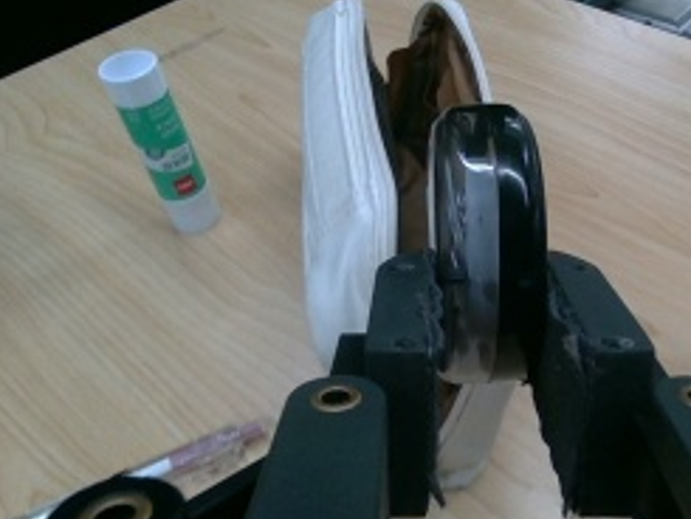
If you crop this photo a little at a time from the bottom edge, which of the glue stick near <128, 71> or the pen near <198, 461> gets cut off first? Format: JSON

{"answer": "the pen"}

A puck slides from the glue stick near <128, 71> horizontally toward the right border of the image. Will it go over the image's central vertical line? Format: JSON

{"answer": "yes"}

